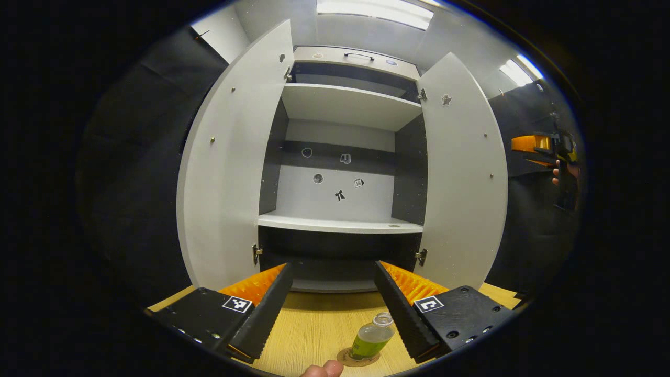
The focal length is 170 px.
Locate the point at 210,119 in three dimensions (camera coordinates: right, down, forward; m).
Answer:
(-0.148, -0.095, 0.134)

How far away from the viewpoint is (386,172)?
0.723m

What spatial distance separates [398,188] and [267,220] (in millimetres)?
533

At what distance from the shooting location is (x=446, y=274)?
31.3cm

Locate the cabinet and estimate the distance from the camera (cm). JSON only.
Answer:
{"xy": [345, 173], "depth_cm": 69.5}

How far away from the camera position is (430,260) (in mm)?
394

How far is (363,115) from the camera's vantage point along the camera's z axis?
0.601 m

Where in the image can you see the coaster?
(357,358)

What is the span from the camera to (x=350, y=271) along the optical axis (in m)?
0.534

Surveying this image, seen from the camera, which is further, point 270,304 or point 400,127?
point 400,127

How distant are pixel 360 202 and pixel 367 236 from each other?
0.553ft

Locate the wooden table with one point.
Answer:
(314, 324)

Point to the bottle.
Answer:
(372, 336)

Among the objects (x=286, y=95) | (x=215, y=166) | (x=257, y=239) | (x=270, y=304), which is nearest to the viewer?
(x=270, y=304)

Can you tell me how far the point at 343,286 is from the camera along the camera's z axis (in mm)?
423

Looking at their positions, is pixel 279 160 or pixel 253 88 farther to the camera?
pixel 279 160

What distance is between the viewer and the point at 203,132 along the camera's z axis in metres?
0.131

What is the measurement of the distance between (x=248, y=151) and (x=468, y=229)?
49.1 cm

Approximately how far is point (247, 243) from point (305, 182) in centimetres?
41.3

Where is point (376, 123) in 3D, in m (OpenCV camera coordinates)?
(0.159, -0.327, 0.656)

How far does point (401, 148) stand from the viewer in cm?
66.1
